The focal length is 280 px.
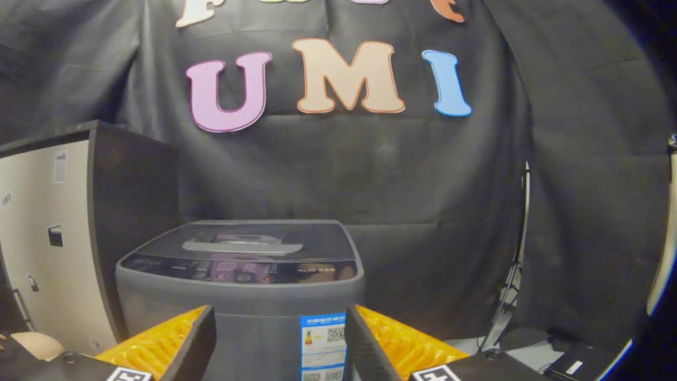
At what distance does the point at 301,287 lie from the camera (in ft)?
0.977

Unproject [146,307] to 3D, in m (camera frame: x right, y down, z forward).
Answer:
(-0.246, 0.178, 0.267)

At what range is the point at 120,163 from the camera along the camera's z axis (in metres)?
0.329

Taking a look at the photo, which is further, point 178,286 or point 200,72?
point 200,72

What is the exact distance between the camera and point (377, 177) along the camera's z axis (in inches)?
31.90

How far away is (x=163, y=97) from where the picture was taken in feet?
2.445

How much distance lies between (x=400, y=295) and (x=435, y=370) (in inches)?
33.09

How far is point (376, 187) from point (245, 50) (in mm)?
646

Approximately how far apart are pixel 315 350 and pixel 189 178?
0.717 m

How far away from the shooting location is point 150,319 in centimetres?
26.8

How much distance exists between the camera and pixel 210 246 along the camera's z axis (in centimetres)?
41.3

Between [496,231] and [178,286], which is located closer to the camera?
[178,286]

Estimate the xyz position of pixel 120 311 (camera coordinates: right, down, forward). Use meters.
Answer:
(-0.310, 0.206, 0.272)

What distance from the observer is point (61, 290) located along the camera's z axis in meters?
0.234

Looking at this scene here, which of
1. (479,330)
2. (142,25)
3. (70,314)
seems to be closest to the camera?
(70,314)

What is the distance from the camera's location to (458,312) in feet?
2.881

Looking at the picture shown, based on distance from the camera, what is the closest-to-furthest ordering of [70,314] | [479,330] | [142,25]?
[70,314]
[142,25]
[479,330]

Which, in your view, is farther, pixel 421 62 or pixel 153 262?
pixel 421 62

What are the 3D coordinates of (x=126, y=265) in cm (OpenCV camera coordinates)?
(-28.7, 11.9, 28.6)

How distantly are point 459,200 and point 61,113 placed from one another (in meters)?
1.266

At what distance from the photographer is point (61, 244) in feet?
0.783

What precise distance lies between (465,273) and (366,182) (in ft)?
1.701

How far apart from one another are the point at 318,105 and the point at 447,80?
0.469 meters
